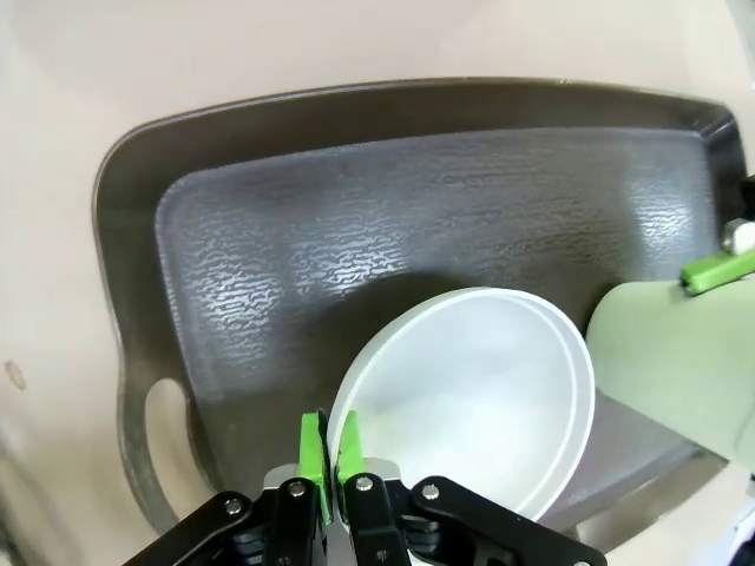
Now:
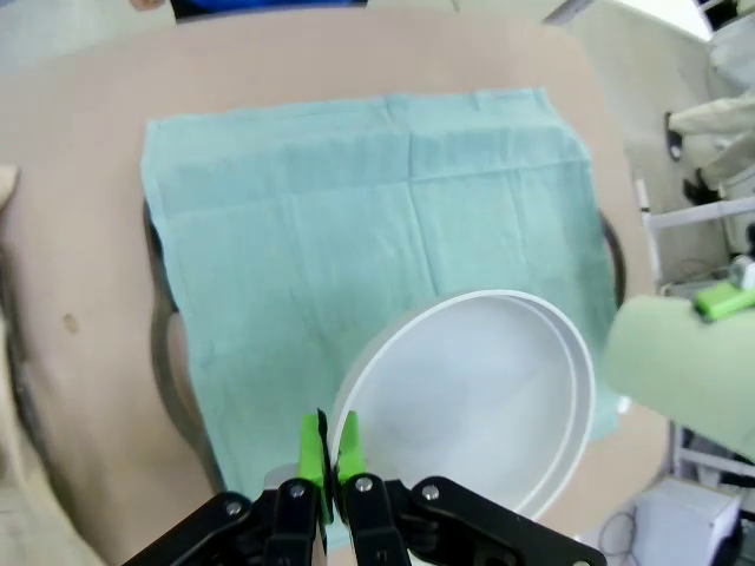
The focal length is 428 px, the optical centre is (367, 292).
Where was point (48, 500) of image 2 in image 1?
out of view
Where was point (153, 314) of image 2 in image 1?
[119, 390]
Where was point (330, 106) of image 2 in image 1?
[424, 29]
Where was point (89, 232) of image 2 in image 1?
[26, 237]
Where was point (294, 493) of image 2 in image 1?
on the gripper
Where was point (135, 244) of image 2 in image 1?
[93, 257]
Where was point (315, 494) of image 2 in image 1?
on the gripper
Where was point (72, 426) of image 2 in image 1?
[38, 504]
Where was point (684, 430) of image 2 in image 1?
hidden
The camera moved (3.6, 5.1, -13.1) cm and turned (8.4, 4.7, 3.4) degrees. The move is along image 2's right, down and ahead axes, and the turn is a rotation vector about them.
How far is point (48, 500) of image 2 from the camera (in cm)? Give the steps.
Same point in image 1: out of view, so can't triangulate
Depth: about 23.0 cm
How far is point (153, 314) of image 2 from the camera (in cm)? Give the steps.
Same point in image 1: (119, 390)
Lens distortion: too large to triangulate
Depth: about 26.2 cm
